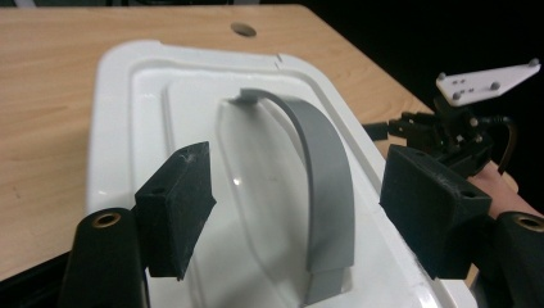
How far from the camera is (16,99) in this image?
0.914ft

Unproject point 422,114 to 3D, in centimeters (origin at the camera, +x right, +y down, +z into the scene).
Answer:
(17.7, -4.5, 32.1)

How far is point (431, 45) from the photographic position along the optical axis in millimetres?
659

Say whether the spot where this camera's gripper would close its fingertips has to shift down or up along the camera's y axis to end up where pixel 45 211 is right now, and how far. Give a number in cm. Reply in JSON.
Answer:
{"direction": "down", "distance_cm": 4.0}

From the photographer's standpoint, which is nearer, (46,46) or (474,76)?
(474,76)

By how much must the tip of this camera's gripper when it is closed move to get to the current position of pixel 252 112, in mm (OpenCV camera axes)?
(-23, -33, 66)

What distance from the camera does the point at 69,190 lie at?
240 mm

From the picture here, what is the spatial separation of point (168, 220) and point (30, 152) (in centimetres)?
26.7

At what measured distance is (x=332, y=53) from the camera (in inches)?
22.60

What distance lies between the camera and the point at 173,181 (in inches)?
2.84

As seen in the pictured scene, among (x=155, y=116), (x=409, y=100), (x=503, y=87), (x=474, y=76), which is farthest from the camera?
(x=409, y=100)

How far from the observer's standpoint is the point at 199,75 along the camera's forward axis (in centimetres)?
19.0

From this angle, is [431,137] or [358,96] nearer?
[431,137]

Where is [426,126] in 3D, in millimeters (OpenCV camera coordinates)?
(174, -30, 309)

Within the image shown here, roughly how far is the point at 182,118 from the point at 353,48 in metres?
0.560

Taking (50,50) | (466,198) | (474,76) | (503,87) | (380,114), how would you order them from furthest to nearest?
(380,114)
(50,50)
(474,76)
(503,87)
(466,198)

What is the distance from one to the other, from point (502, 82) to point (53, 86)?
1.477 feet

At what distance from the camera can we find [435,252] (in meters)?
0.074

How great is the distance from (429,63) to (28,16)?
2.533ft

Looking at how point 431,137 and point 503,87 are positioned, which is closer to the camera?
point 503,87

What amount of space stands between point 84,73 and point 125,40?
0.301ft

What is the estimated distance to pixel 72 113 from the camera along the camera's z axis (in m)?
0.290

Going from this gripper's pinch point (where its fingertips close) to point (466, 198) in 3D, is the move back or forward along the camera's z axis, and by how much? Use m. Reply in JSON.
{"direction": "back", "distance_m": 0.045}

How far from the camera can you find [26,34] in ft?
1.111

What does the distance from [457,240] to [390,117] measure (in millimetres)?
453

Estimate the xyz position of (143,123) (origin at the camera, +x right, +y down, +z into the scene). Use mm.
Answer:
(-70, -16, 152)

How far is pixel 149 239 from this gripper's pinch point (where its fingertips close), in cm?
6.2
